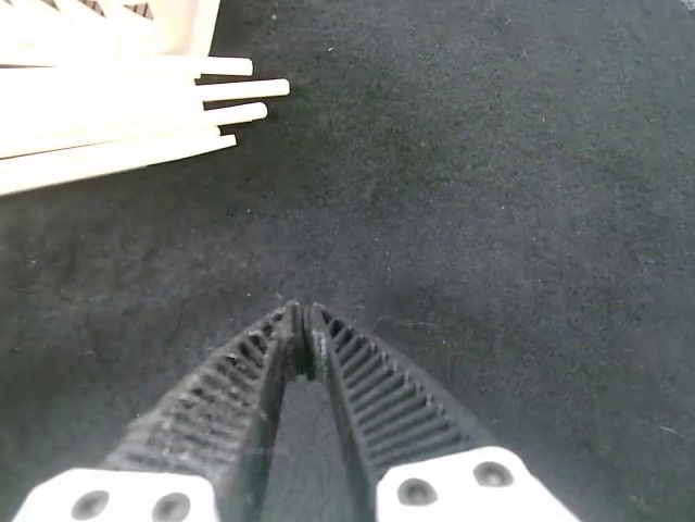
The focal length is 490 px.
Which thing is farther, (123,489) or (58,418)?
(58,418)

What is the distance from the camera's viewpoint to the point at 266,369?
111mm

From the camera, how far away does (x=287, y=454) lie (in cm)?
15.9

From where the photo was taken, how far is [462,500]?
7.5 cm

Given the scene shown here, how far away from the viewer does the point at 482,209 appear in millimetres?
188

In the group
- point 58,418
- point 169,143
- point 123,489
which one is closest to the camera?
point 123,489

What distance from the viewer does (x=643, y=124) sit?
0.202 meters

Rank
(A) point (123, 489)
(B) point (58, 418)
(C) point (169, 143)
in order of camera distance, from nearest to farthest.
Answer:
(A) point (123, 489) → (B) point (58, 418) → (C) point (169, 143)

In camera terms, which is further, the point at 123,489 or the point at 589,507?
the point at 589,507

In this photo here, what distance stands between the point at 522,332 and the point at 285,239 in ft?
0.299

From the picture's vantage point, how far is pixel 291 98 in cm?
19.7

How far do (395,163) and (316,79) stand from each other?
48 mm

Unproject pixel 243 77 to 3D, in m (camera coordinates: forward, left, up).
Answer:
(0.198, 0.039, 0.070)

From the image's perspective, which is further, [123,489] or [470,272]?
[470,272]

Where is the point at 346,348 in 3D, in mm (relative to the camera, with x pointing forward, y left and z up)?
(119, -1, -23)

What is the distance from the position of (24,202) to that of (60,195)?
12mm

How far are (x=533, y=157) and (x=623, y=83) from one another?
0.055 metres

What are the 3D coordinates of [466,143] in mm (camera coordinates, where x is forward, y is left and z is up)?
(196, -49, 44)

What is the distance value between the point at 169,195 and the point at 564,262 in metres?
0.148

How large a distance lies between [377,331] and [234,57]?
0.407 ft

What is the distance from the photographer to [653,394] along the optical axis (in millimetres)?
172

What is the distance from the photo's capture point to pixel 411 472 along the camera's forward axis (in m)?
0.080

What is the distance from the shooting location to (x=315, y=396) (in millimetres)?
163
